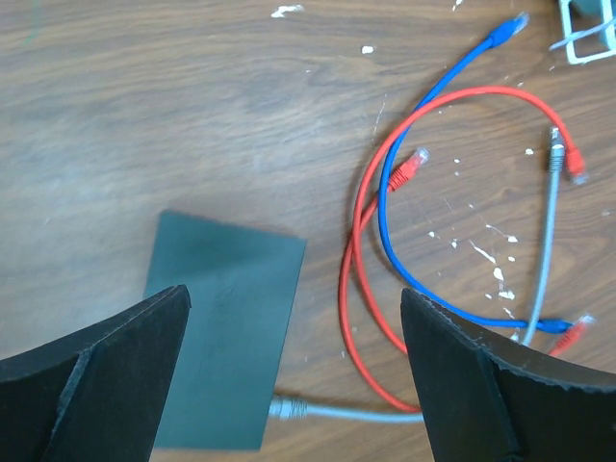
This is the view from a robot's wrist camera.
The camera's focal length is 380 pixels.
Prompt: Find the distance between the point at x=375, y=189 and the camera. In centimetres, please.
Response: roughly 30.7 centimetres

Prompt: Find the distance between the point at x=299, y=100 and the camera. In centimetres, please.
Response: roughly 28.2 centimetres

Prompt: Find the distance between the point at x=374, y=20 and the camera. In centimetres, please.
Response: roughly 29.3 centimetres

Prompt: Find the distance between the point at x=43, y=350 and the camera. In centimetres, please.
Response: roughly 8.4 centimetres

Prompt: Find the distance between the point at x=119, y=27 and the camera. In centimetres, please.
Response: roughly 24.2 centimetres

